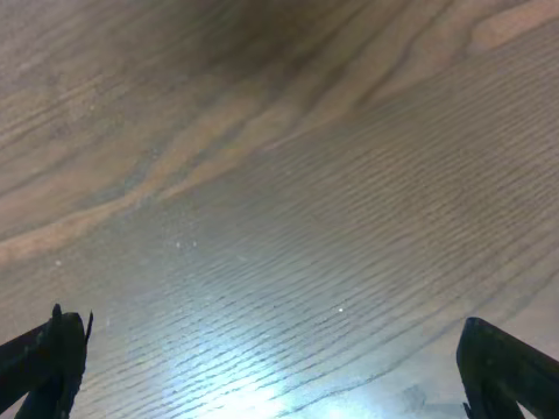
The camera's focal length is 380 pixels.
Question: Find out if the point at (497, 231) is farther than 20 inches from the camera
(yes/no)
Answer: no

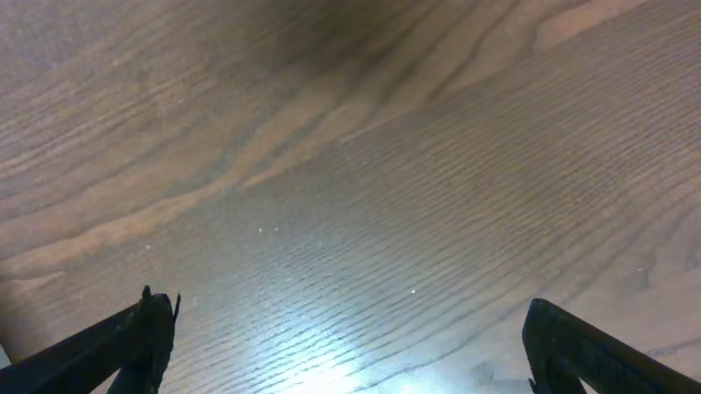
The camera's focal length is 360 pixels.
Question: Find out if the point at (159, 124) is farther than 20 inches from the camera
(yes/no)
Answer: no

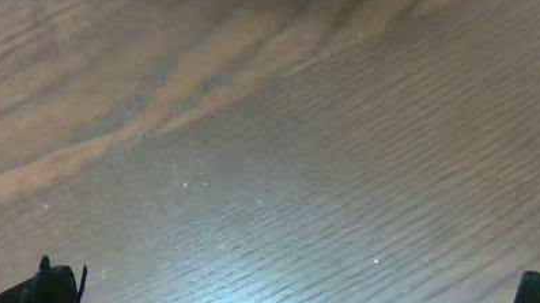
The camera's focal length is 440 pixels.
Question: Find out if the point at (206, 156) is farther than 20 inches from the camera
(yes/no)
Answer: no

